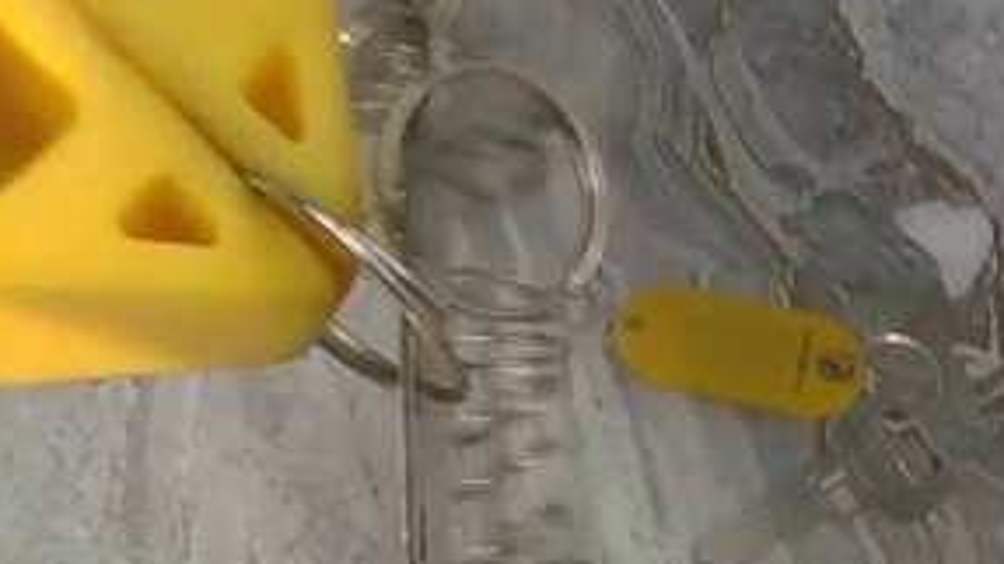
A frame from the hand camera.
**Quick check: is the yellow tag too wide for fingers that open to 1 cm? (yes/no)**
Yes.

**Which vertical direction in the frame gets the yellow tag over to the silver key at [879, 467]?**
Down.

